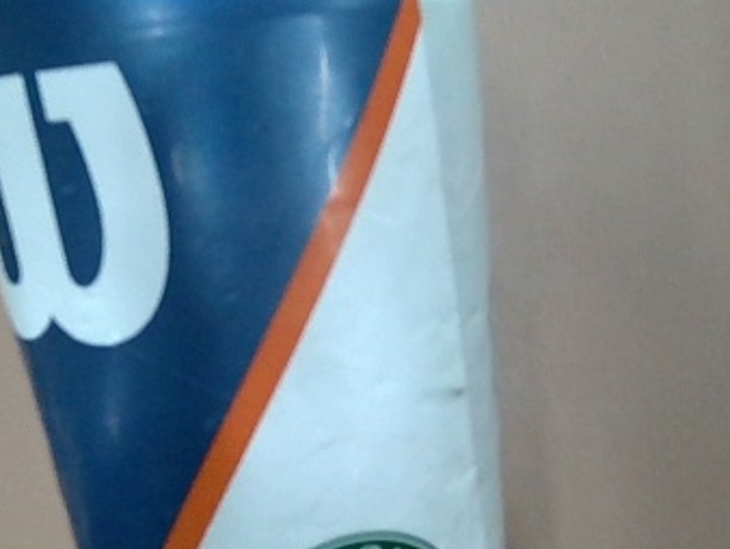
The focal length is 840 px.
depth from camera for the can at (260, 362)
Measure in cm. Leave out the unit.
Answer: 10.4
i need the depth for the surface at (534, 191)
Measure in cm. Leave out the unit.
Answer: 35.5
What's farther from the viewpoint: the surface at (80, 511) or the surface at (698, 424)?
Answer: surface at (698, 424)
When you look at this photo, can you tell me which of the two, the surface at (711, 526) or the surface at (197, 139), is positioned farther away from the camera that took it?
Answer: surface at (711, 526)
